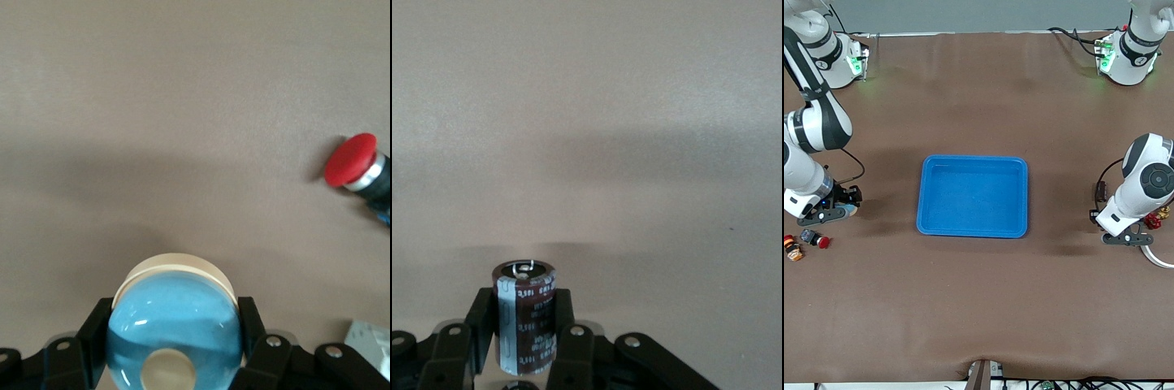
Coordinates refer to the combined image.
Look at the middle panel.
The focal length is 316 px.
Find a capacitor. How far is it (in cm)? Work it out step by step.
Pixel: (525, 313)
Opposite edges: (523, 260), (525, 374)
Size in the image = sqrt((525 - 523)^2 + (374 - 260)^2) = 114 px
Actual size: about 5.3 cm
Depth = focal length * actual size / size in the image = 316 * 5.3 / 114 = 14.7 cm
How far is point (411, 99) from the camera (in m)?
0.190
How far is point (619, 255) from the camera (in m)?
0.202
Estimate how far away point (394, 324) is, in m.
0.217
